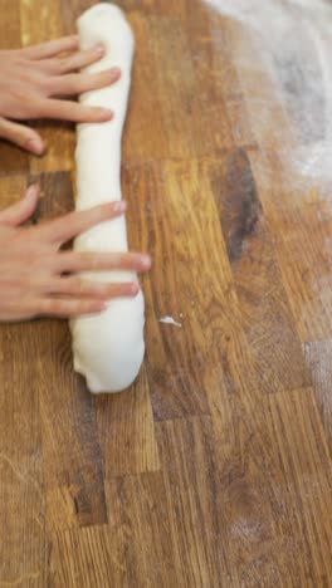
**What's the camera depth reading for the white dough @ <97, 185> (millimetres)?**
830

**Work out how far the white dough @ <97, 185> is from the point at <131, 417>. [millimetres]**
200

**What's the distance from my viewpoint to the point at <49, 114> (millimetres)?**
897

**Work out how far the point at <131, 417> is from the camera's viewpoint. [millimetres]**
787

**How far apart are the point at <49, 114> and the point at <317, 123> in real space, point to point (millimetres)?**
253

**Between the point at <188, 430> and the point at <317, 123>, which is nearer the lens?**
point at <188, 430>

